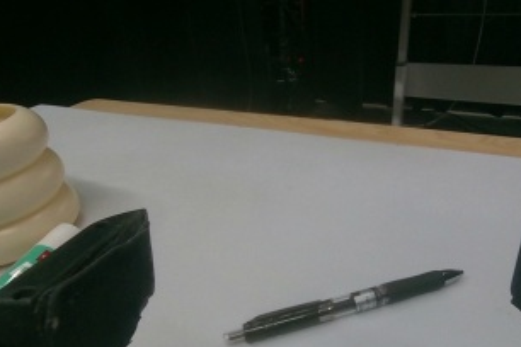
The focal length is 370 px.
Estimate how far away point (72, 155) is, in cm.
43.9
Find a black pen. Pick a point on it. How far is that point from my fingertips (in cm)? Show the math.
Where the fingertips would meet: at (323, 225), depth ≈ 11.2 cm
Black pen: at (305, 315), depth ≈ 20.9 cm
Ahead = object depth - fingertip depth = 20.9 - 11.2 = 9.7 cm
Right of the fingertips ≈ -0.2 cm
Down from the fingertips ≈ 5.6 cm
Distance = √(ahead² + right² + down²) = √(9.7² + (-0.2)² + 5.6²) = 11.2 cm
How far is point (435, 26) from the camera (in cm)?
163.6
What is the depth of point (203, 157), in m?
0.410
